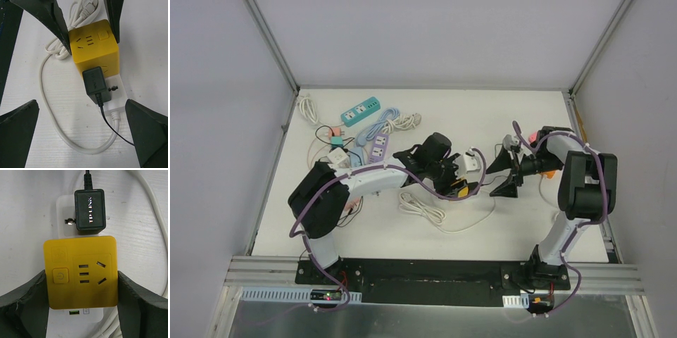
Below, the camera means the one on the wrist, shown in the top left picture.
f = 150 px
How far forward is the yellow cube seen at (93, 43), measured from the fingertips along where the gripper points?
The yellow cube seen at (93, 43): 3.0 in.
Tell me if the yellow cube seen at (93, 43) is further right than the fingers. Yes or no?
Yes
